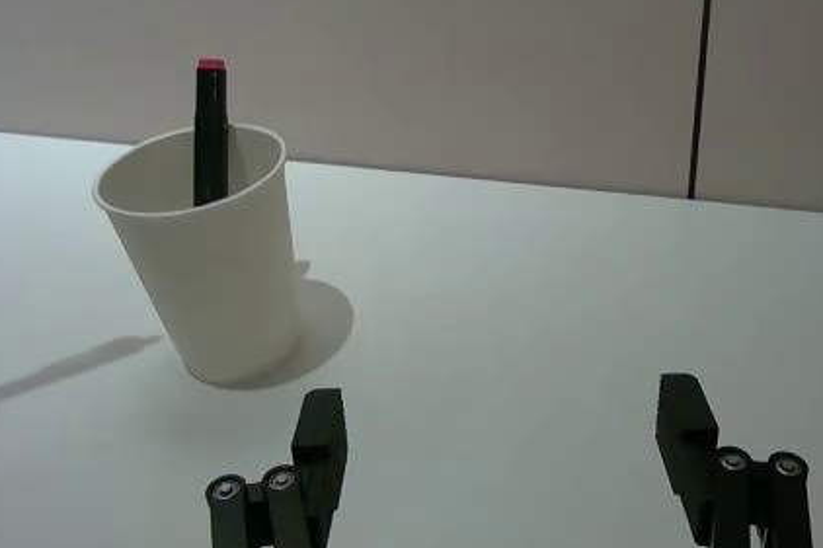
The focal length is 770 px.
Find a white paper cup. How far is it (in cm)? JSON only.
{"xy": [217, 272], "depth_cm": 35.4}
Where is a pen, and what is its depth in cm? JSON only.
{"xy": [211, 71], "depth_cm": 39.3}
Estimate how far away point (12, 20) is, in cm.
60.6
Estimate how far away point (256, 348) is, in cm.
39.2
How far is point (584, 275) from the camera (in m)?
0.47
